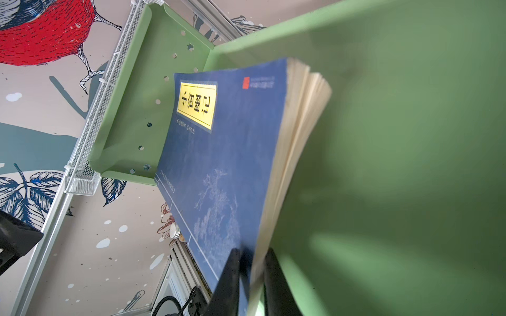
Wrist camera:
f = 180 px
<question>Would the yellow label seen at (197,95) need a longer hook than the cartoon book seen at (246,114) to pull it in to the camera?
A) yes B) no</question>
<answer>A</answer>
<question>If a radar at the camera scanned the scene, which of the cartoon book seen at (246,114) or the yellow label seen at (197,95) would give the shorter echo delay?
A) the cartoon book B) the yellow label</question>
<answer>A</answer>
